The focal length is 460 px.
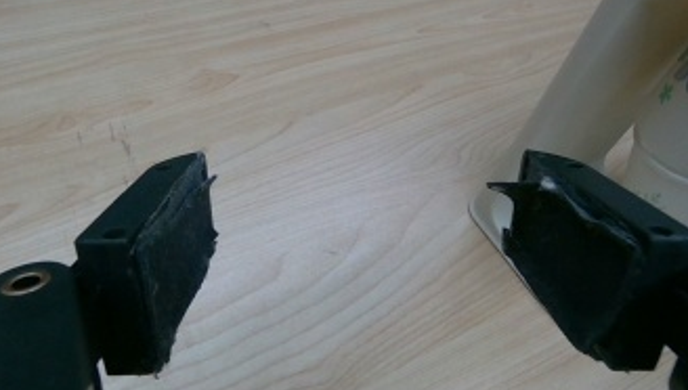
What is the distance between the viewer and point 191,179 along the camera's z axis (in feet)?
0.313

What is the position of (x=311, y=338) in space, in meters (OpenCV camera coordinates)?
(-0.017, 0.076, 0.240)

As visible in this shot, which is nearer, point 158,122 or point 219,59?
point 158,122

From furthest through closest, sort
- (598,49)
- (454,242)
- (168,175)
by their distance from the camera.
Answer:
(454,242) → (598,49) → (168,175)

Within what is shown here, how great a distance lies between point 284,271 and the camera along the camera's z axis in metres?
0.261

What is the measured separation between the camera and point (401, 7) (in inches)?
17.07

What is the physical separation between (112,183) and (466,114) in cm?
25.8

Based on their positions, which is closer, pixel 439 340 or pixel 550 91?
pixel 550 91

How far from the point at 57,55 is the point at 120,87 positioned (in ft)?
0.208

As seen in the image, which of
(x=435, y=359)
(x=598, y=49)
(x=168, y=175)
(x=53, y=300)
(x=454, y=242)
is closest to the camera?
(x=53, y=300)

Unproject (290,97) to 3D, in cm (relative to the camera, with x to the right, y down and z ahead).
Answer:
(-4.1, -7.4, 34.5)

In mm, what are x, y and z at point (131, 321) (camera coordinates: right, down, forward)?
(-35, 21, 74)

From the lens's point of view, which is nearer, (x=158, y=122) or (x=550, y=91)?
(x=550, y=91)

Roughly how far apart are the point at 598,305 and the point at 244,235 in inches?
8.53

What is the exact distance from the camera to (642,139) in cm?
21.1

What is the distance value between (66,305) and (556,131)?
0.219 metres

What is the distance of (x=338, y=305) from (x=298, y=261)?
0.035 meters

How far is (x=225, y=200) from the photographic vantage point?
0.284 meters

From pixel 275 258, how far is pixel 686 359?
214 mm

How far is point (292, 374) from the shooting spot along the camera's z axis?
228 mm

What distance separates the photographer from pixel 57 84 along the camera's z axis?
0.324 meters

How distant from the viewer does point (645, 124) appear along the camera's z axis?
21.0 cm

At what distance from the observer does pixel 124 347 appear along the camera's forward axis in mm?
76
